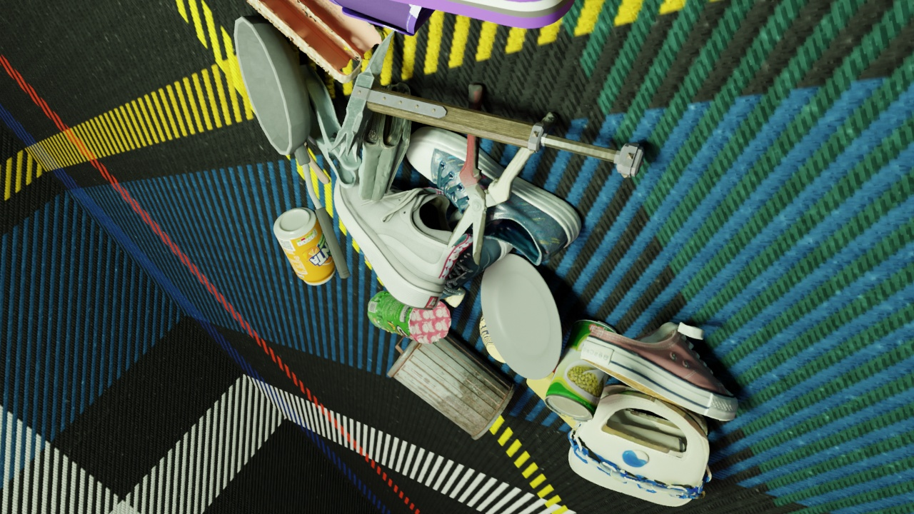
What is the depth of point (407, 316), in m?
1.073
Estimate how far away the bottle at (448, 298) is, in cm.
103.1
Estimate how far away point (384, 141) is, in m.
0.766
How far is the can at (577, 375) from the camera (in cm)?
86.2
